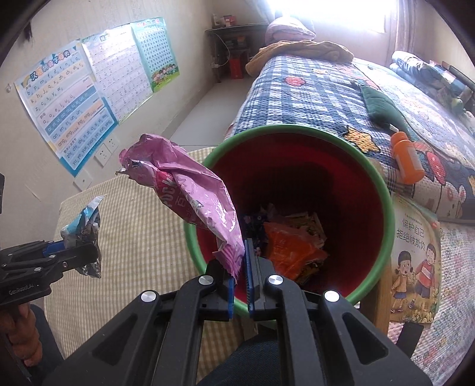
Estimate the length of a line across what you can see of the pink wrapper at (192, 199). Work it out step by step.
Real span: about 3.3 cm
Edge pixels: (178, 215), (215, 175)
Apparent span = sqrt((215 - 178)^2 + (215 - 175)^2) = 54 px
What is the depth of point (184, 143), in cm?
122.1
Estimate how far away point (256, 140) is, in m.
0.237
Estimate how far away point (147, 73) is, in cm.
88.7
